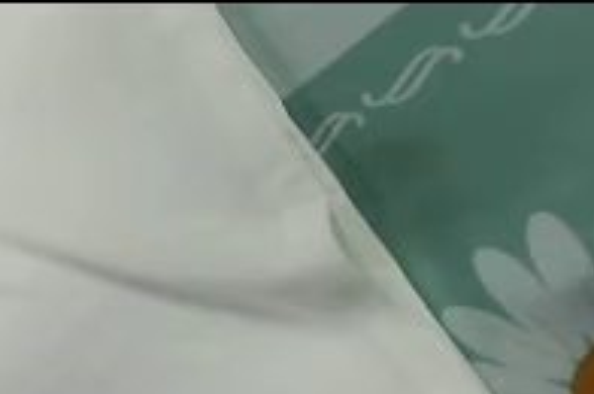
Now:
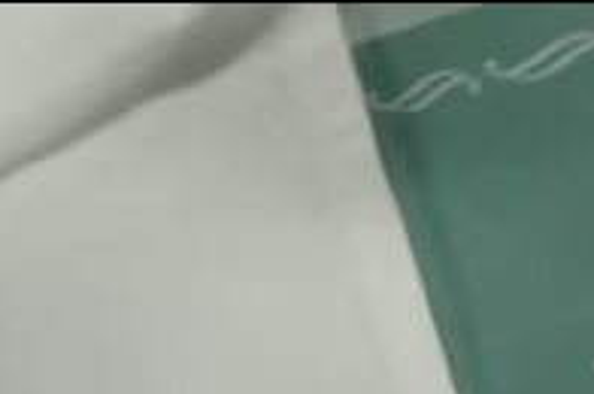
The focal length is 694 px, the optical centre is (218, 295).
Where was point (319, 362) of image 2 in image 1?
out of view
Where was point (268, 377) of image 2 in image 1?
out of view
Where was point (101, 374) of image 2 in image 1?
out of view
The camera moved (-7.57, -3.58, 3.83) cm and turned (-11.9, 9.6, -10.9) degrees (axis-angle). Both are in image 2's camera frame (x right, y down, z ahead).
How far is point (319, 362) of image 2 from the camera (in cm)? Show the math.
Same point in image 1: out of view, so can't triangulate
Depth by eye ≈ 25.3 cm
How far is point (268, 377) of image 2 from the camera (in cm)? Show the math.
Same point in image 1: out of view, so can't triangulate
Depth by eye ≈ 26.8 cm
